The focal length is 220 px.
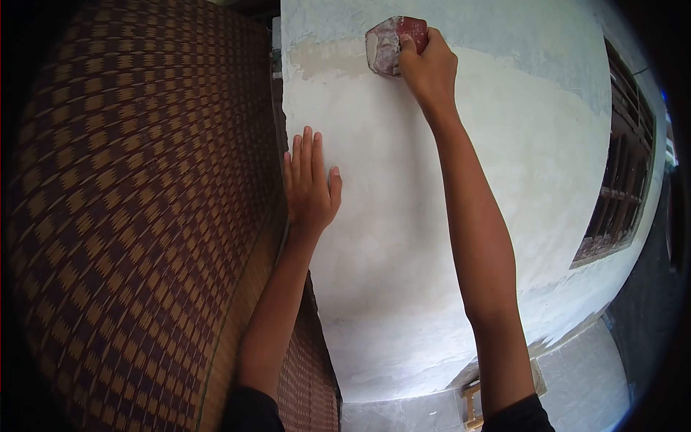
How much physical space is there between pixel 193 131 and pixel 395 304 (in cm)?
56.5

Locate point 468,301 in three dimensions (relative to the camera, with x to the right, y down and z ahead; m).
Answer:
(0.160, 0.104, 0.240)

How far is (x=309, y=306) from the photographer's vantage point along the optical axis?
78.0 cm

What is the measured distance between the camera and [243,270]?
35.3 cm

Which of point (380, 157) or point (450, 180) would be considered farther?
point (380, 157)

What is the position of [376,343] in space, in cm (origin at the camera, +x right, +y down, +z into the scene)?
(10.4, 40.8, 65.6)

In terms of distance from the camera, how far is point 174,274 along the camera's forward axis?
6.77 inches

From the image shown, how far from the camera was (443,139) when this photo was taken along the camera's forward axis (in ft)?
0.72

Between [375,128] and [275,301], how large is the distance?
322mm

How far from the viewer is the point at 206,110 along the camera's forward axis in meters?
0.23

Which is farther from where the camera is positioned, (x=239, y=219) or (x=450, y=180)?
(x=239, y=219)

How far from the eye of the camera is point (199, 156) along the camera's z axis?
0.23 meters

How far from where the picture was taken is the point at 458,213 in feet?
0.74

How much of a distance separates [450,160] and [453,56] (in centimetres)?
14.0

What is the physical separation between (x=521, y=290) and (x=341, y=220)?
64.5cm

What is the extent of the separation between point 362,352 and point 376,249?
48.3 centimetres

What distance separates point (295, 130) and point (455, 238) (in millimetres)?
285

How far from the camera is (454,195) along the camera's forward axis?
0.23 meters

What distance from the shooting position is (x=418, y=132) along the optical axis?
0.33 meters

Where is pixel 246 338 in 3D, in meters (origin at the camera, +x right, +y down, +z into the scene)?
(-0.158, 0.187, 0.293)
